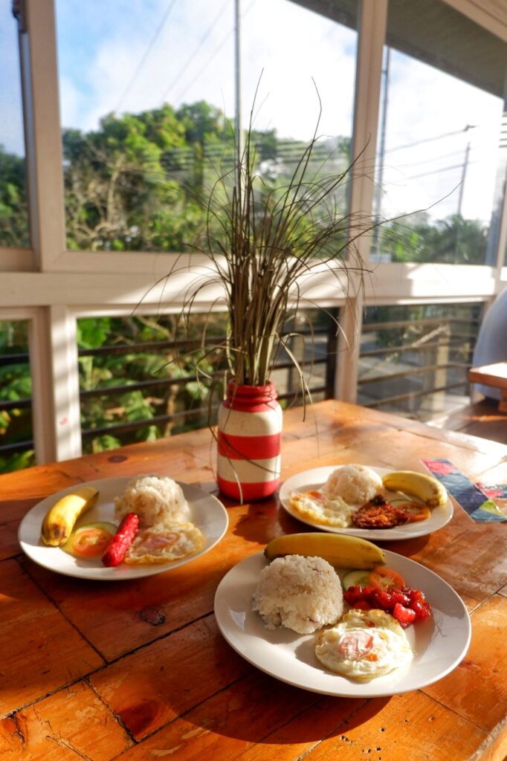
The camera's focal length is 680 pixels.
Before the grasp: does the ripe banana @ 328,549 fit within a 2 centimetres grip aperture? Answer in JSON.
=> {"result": false}
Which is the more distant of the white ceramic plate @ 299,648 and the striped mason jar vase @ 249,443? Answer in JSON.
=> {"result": "striped mason jar vase"}
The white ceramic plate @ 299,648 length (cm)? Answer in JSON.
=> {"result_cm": 24.9}
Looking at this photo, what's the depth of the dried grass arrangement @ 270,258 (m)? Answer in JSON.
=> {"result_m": 0.936}
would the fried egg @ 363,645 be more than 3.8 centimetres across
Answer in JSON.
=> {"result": true}
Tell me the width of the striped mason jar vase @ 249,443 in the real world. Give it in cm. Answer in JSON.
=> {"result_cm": 8.9}
